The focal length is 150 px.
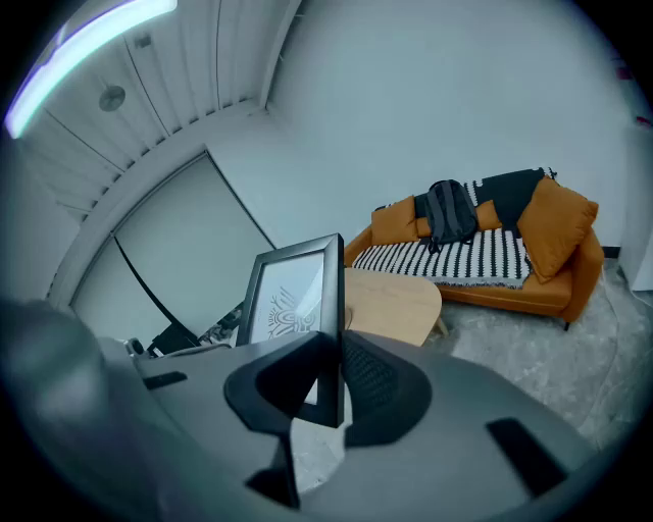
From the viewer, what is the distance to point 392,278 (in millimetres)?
866

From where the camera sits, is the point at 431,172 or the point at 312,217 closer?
the point at 431,172

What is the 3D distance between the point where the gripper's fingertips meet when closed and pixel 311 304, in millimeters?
25

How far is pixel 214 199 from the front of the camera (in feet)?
5.656

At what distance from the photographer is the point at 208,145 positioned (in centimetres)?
148.6

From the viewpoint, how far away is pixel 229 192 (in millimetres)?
1800

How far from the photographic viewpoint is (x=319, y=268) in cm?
13.5

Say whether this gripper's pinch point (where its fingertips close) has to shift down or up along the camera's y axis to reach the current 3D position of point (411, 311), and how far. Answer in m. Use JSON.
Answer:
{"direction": "down", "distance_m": 0.182}

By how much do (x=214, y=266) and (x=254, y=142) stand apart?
1.786m

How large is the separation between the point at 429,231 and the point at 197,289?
2.667 meters

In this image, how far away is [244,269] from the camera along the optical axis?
190.8cm

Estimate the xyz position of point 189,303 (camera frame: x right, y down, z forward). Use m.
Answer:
(-1.885, 0.615, 1.601)

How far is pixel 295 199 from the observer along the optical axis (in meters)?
1.953

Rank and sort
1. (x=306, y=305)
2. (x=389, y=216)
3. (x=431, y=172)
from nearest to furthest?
(x=306, y=305), (x=431, y=172), (x=389, y=216)

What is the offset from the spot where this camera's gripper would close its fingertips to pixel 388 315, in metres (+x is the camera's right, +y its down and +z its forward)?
(0.281, 0.218, 0.562)

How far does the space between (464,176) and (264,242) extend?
2225mm

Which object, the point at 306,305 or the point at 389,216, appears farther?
the point at 389,216

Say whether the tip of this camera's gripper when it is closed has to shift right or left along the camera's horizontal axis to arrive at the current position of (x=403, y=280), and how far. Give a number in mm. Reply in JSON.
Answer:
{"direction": "right", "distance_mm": 415}

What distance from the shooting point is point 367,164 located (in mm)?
1327

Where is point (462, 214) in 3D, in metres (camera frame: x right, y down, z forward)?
(0.838, -0.271, 0.771)

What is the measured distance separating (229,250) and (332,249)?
7.065 feet

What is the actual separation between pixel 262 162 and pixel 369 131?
1443 mm

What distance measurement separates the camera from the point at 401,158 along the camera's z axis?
1.060 meters

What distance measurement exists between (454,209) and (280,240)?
1.874 meters

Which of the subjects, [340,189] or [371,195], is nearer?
[371,195]

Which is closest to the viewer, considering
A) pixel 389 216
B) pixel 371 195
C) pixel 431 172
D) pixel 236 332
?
pixel 431 172

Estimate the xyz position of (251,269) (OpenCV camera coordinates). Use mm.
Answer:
(-1052, 163, 1944)
